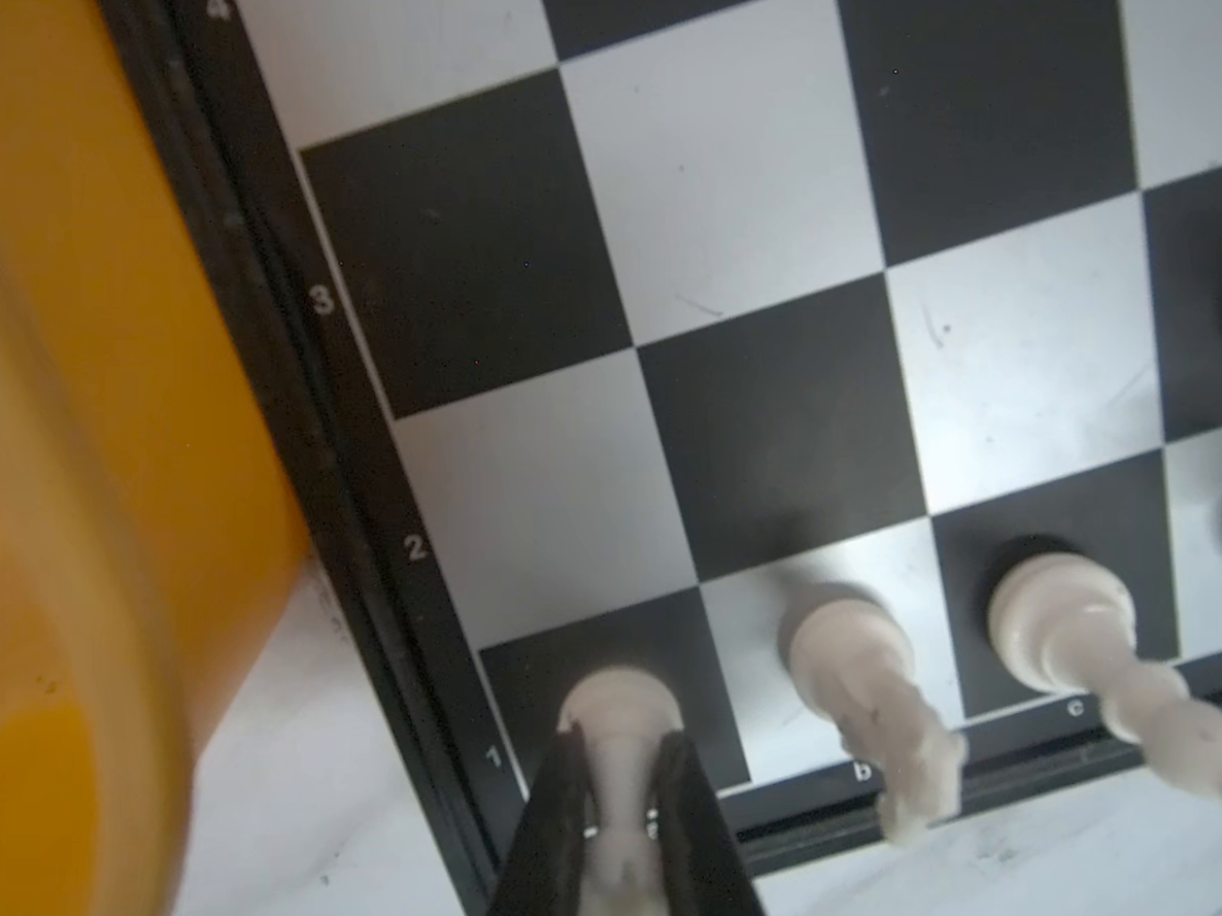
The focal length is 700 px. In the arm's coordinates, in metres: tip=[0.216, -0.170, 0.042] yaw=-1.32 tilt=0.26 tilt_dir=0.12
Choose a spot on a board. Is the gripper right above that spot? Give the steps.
Board: at (773, 137)
Where the gripper would land: (617, 782)
Error right in the image ≈ 0.021 m
Error up in the image ≈ 0.079 m
Image right, in the arm's axes = (cos(yaw), sin(yaw)) = (cos(-1.32), sin(-1.32)) = (0.248, -0.969)
Image up, in the arm's axes = (-sin(yaw), cos(yaw)) = (0.969, 0.248)
Move = error right × image right + error up × image up = 0.021 × (0.248, -0.969) + 0.079 × (0.969, 0.248) = (0.082, -0.001) m
New position = tip + move = (0.216, -0.170) + (0.082, -0.001) = (0.298, -0.171) m
Length of the move = √(0.082² + (-0.001)²) = 0.082 m
Lined up (within 0.02 m)? 0.082 ≥ 0.02, so no
